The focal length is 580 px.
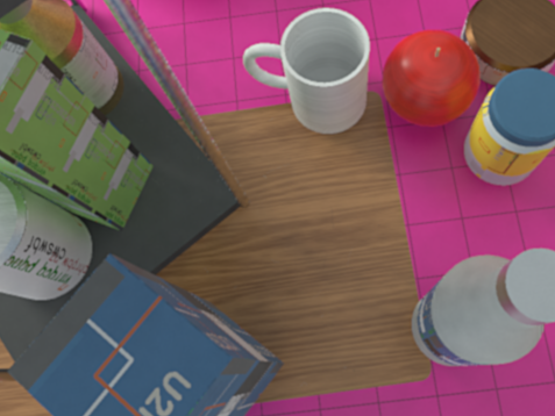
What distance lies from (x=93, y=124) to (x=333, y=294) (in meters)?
0.224

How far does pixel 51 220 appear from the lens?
423 mm

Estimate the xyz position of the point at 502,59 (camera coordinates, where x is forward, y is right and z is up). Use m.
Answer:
(0.470, 0.188, 0.124)

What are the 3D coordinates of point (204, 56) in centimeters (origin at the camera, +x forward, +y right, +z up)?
(54.4, -6.9, 14.3)

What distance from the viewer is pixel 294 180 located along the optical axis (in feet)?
1.639

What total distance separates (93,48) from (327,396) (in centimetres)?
33.0

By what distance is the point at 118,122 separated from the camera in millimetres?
519

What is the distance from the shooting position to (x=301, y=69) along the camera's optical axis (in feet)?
1.659

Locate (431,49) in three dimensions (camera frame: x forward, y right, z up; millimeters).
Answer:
(438, 119, 123)

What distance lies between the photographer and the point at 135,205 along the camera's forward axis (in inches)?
19.51

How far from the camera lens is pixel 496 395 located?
43.5 cm

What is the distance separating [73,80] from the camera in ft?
1.512

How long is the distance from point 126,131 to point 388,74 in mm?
233

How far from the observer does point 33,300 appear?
0.484 meters

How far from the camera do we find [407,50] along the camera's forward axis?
0.446m
